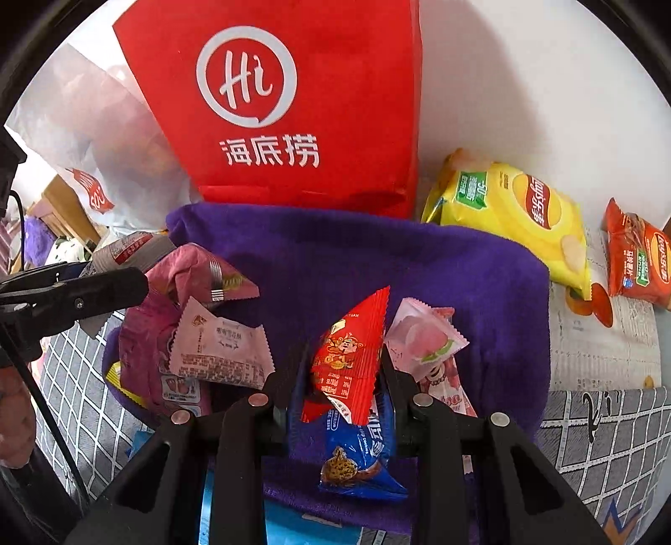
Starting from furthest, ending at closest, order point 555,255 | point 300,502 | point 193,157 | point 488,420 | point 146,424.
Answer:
point 193,157, point 555,255, point 146,424, point 300,502, point 488,420

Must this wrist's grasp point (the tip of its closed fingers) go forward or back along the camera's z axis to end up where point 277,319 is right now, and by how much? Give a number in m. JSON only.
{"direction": "forward", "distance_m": 0.068}

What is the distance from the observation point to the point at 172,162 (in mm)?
227

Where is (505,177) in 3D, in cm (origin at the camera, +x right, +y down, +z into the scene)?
(15.7, -10.2, 19.4)

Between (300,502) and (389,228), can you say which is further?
(389,228)

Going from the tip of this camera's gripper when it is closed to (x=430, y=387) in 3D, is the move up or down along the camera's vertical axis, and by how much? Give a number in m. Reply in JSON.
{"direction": "down", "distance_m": 0.023}

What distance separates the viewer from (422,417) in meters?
0.071

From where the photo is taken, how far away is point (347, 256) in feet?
0.706

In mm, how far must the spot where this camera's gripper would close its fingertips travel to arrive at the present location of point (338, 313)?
66

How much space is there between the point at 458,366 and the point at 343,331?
0.102 metres

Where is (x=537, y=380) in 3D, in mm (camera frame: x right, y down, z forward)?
(119, 58, 115)

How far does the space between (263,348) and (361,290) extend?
0.282 feet

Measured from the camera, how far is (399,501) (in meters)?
0.108

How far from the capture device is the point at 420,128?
0.225 meters

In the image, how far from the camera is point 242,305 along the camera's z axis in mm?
206

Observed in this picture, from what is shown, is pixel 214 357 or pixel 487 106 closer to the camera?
pixel 214 357

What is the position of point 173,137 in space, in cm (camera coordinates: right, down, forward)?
(-15.8, -14.1, 17.8)

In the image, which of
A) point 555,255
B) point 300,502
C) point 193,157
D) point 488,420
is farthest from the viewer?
point 193,157

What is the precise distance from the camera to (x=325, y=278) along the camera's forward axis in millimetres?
210

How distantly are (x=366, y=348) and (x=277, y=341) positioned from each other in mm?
112

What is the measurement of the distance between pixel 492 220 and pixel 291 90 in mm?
178

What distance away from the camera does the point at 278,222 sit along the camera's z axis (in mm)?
222

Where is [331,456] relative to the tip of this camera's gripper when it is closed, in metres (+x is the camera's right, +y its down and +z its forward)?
(-0.007, 0.065, 0.001)

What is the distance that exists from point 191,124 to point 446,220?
0.234 m

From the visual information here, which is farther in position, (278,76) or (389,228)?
(389,228)

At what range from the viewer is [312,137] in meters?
0.157

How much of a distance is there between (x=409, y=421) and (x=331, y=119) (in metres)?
0.167
